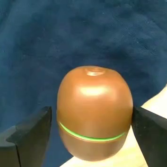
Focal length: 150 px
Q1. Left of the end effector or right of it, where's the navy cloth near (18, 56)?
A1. left

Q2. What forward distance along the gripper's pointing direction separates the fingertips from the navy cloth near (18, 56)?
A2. 0.7 in

